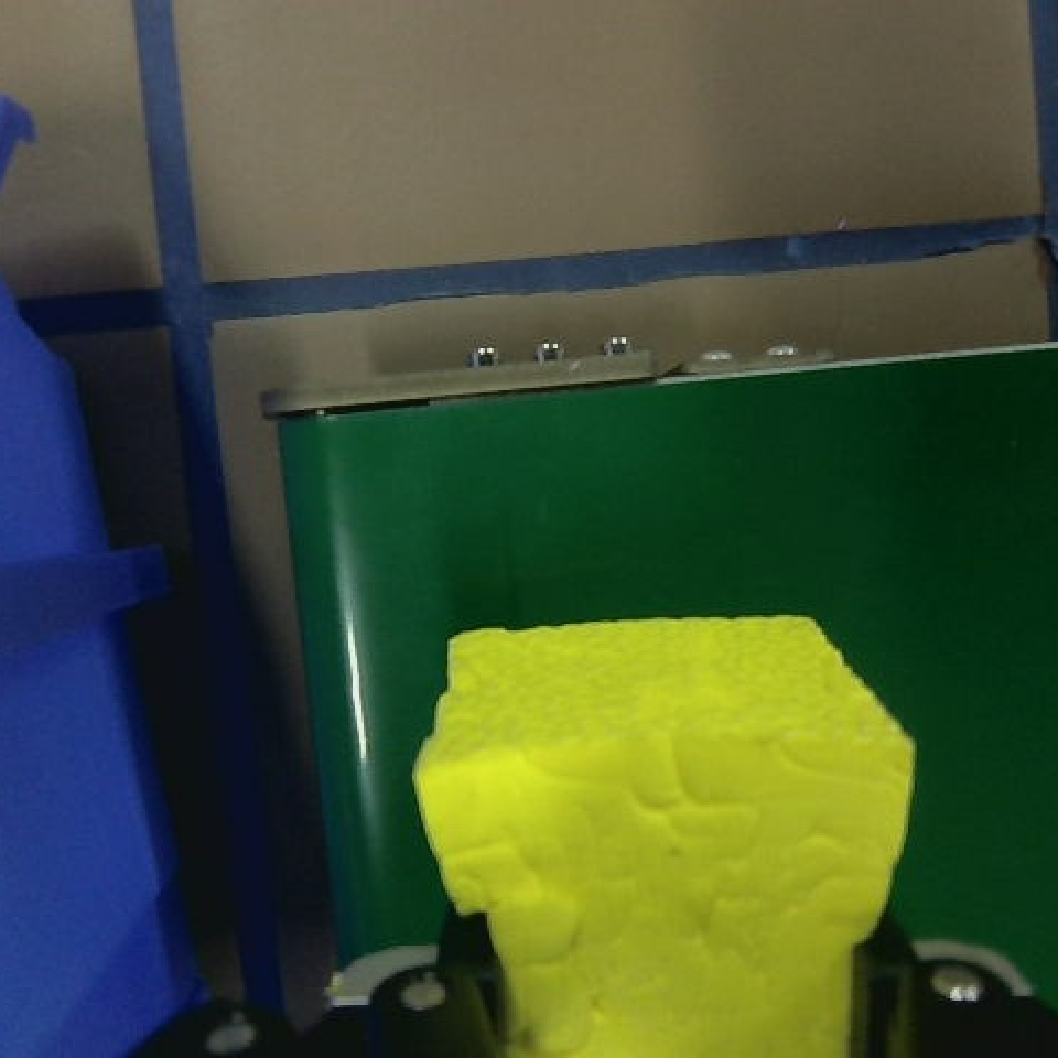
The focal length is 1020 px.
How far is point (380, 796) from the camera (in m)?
0.210
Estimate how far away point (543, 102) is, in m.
0.275
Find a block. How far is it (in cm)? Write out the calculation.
Location: (664, 803)
Opposite edges: (430, 837), (902, 837)
Apparent size = 902 - 430 = 472 px
Physical size ~ 5.7 cm
Distance from the camera = focal length * physical size / apparent size = 1020 * 5.7 / 472 = 12.3 cm
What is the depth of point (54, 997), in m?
0.178
